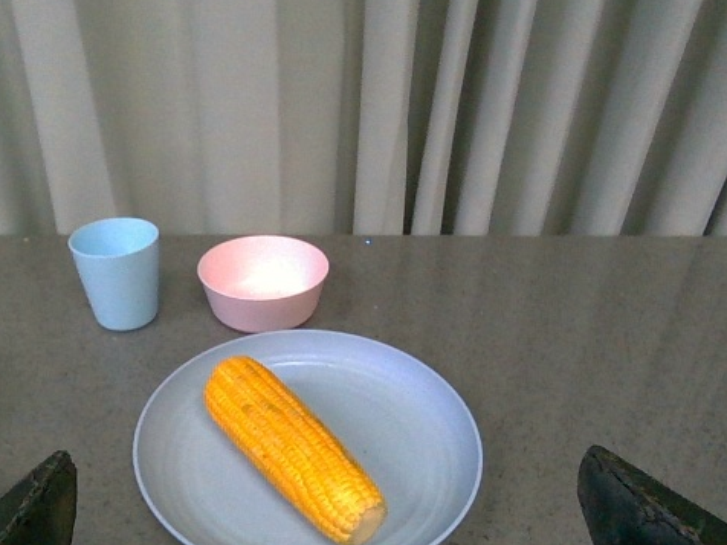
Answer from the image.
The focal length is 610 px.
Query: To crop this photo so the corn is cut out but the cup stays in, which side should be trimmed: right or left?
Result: Right
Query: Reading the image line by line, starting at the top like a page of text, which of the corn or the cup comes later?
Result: The corn
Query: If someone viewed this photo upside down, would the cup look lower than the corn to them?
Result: Yes
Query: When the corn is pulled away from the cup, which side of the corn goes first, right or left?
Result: Right
